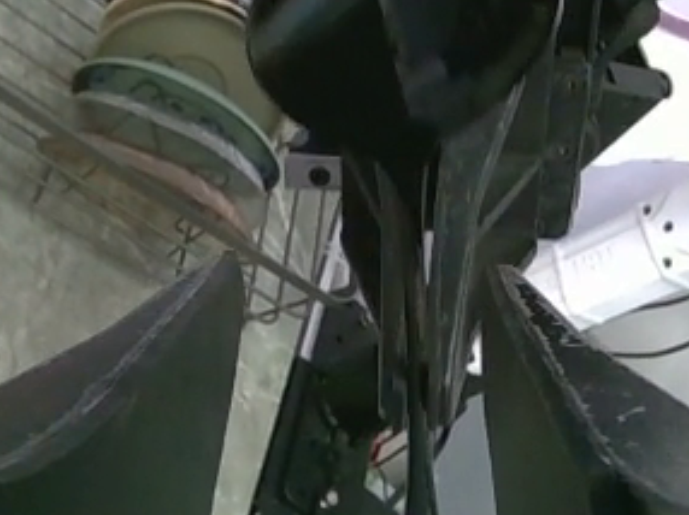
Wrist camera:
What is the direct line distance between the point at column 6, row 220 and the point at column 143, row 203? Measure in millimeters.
91 millimeters
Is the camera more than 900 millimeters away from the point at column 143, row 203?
No
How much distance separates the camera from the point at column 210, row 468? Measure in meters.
0.131 meters
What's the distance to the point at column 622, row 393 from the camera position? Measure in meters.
0.091 meters
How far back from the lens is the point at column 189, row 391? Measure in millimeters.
115 millimeters
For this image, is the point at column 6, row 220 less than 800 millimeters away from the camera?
Yes
